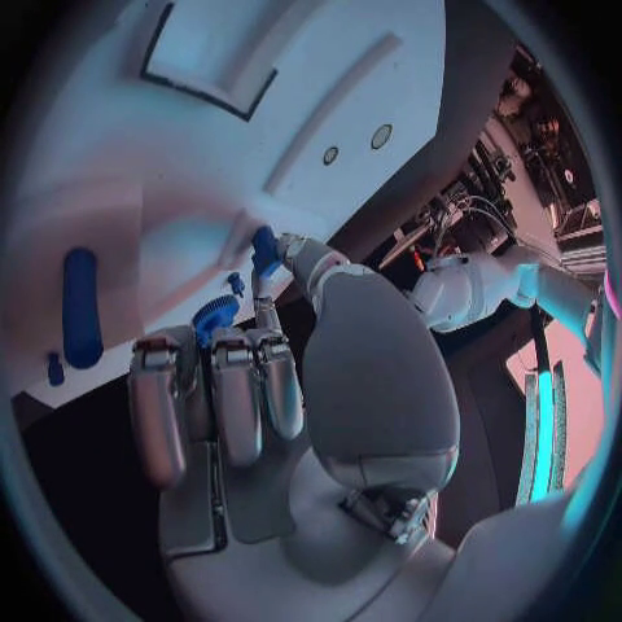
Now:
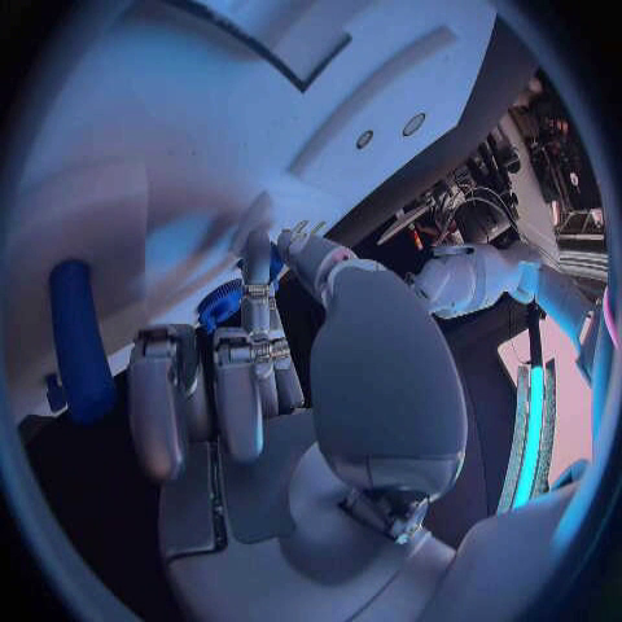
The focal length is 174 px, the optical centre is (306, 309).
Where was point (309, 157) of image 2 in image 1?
[279, 176]
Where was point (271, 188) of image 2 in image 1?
[250, 205]
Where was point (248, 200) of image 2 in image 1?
[230, 215]
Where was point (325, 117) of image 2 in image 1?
[290, 139]
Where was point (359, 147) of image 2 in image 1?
[326, 163]
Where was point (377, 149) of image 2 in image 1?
[345, 164]
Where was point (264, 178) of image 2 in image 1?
[242, 196]
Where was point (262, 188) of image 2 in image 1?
[241, 206]
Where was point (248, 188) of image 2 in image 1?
[229, 205]
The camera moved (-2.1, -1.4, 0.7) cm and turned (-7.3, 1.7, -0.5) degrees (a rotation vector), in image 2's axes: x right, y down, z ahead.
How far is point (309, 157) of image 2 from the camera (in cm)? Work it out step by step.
Match in image 1: (279, 176)
Lens distortion: too large to triangulate
Estimated depth ≈ 8.2 cm
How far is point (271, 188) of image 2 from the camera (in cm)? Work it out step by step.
Match in image 1: (250, 205)
Lens distortion: too large to triangulate
Estimated depth ≈ 9.4 cm
